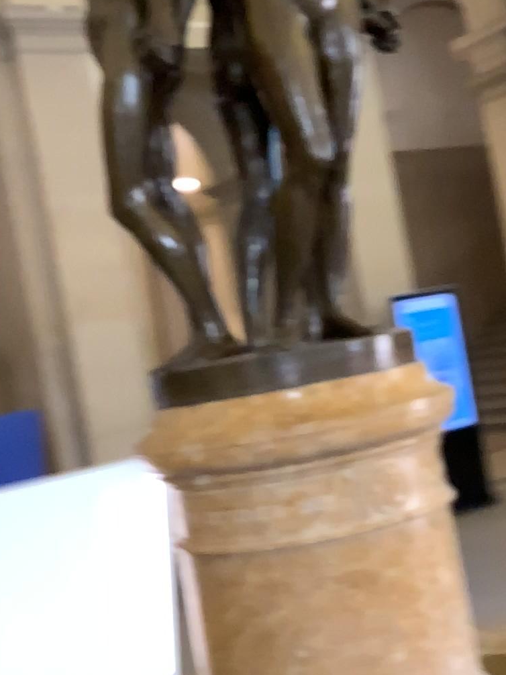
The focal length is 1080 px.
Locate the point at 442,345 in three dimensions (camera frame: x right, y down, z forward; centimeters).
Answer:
(31, 1, 176)

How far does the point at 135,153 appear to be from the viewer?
1729 mm

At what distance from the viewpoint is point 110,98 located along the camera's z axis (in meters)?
1.72

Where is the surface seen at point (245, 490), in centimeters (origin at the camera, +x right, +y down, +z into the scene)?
(-1, 22, 158)

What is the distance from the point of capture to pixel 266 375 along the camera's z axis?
5.30 feet

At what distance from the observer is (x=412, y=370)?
164 centimetres

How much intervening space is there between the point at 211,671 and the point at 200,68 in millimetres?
980

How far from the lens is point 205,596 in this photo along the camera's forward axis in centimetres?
166

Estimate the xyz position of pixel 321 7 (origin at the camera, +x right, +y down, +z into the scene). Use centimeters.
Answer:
(11, -50, 165)

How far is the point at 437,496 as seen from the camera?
1647 mm

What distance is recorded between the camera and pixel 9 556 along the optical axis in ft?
16.0

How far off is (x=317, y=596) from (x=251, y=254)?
62 centimetres

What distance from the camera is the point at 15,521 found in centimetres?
484

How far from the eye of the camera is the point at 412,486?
1.60 metres
